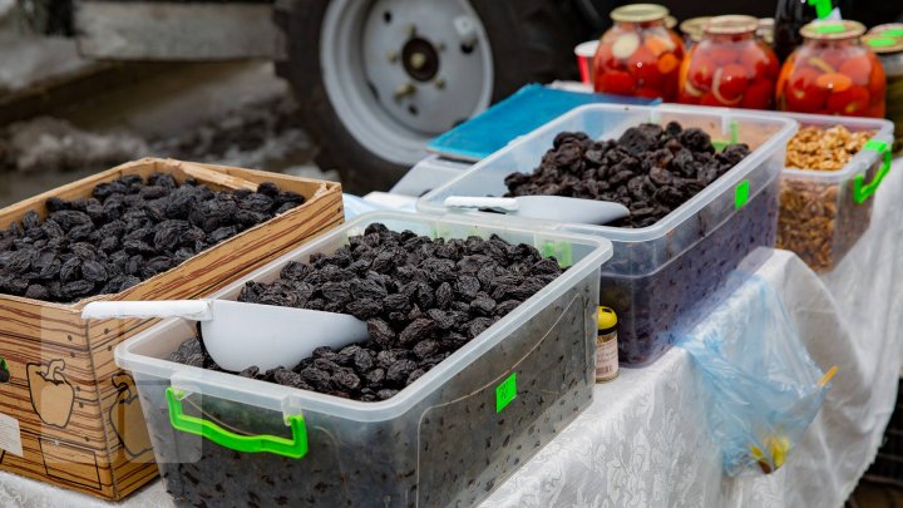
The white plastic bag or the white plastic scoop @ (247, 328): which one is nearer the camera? white plastic scoop
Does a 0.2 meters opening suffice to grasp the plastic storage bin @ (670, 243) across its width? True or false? False
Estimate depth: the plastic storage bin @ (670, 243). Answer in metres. 1.74
